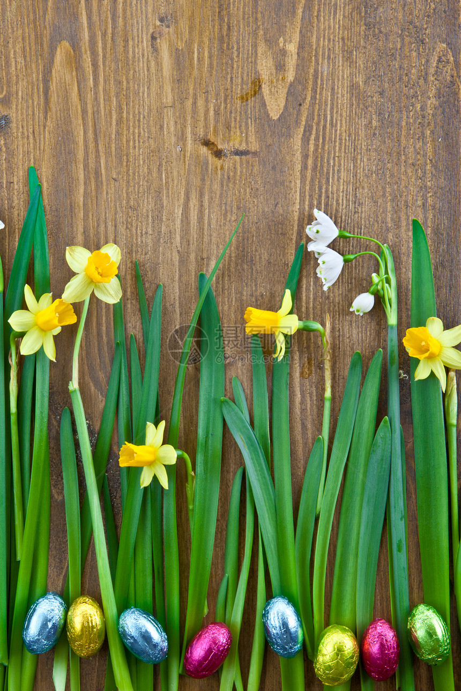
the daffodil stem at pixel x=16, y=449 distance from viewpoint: 0.262 m
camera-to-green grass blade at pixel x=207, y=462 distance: 0.261 m
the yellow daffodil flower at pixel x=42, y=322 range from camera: 0.254 m
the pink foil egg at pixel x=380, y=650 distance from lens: 0.235 m
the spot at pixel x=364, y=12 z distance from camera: 0.273 m
